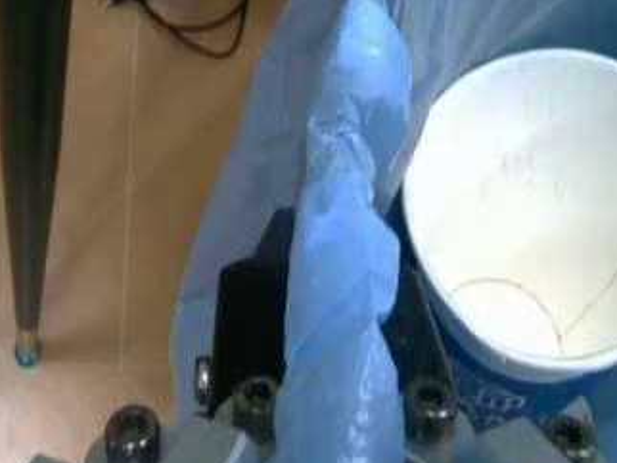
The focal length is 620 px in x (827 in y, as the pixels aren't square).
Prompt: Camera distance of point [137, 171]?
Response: 35.2 in

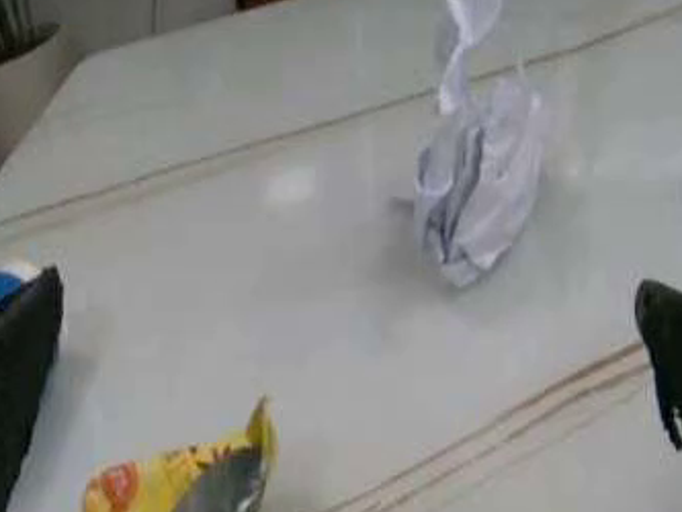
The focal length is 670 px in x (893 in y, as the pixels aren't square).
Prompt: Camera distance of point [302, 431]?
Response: 13.3 in

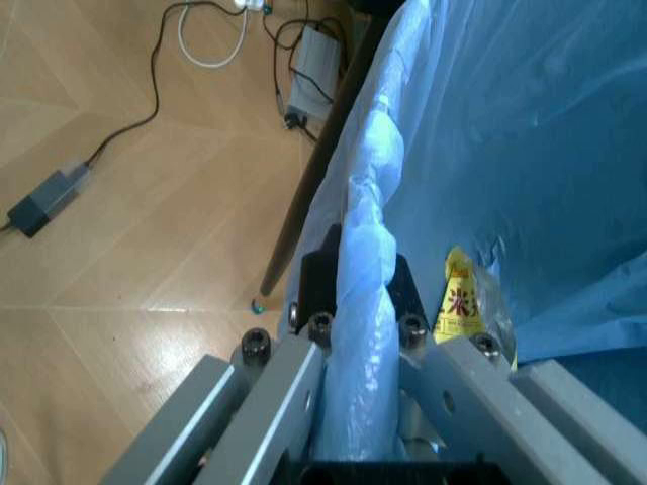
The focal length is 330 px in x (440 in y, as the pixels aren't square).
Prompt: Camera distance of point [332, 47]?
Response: 42.9 in

